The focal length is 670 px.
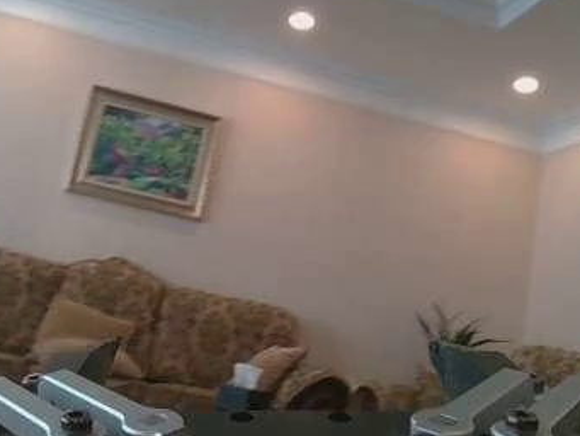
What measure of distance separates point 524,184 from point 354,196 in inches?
48.06

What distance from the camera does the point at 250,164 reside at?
3991 mm

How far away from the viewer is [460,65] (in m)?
3.940

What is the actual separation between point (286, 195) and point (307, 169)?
210mm

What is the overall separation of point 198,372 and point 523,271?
2.282 m

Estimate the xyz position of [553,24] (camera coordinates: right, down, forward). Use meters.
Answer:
(1.293, -0.953, 3.336)

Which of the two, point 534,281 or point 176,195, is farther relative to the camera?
point 534,281

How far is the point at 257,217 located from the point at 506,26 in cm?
169.3

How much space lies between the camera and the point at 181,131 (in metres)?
3.869

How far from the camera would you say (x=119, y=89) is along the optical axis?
3.807 metres

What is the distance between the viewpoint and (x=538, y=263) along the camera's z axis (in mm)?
4376

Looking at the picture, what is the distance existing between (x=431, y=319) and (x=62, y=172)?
2376 millimetres

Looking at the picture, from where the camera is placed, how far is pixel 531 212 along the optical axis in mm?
4515

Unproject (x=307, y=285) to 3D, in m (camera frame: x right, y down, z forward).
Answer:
(0.095, 0.397, 3.982)

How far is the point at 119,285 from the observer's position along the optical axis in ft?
11.202

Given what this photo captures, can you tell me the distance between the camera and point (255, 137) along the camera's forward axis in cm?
402.5

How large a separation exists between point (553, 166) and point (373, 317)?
1.593 metres

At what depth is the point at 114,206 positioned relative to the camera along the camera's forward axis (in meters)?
3.724

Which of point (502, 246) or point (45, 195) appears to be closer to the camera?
point (45, 195)

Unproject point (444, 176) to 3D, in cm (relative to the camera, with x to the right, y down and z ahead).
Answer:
(98.9, -27.0, 436.0)

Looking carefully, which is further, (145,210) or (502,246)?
(502,246)
